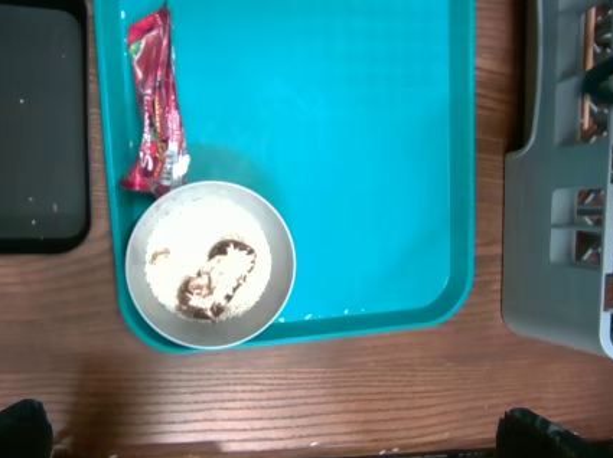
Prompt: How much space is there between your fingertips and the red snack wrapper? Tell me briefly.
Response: 26.4 centimeters, roughly.

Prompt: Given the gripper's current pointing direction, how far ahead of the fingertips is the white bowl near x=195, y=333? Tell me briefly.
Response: Roughly 21.7 centimeters.

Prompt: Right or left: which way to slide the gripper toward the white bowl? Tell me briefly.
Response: I'd say left.

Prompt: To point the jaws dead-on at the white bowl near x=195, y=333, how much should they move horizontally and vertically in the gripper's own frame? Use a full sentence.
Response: It's 5.9 centimeters left and 12.8 centimeters down in the gripper's frame.

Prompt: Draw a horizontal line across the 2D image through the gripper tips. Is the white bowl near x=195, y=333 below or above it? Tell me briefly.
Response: The white bowl near x=195, y=333 appears above the gripper tips in the 2D image.

